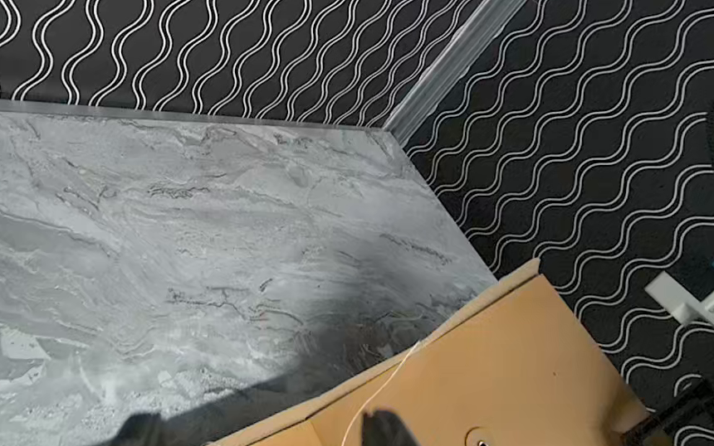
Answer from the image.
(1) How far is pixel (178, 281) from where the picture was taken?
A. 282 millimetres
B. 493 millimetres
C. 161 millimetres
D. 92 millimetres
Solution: B
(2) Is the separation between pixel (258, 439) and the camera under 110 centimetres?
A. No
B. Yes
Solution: B
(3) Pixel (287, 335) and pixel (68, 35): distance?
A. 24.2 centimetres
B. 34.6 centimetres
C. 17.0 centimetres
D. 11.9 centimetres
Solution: B
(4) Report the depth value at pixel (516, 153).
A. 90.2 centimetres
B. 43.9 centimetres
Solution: A
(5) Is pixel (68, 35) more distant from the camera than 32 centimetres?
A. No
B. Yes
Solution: B
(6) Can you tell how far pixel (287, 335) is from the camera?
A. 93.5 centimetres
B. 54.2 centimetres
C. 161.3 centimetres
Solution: B
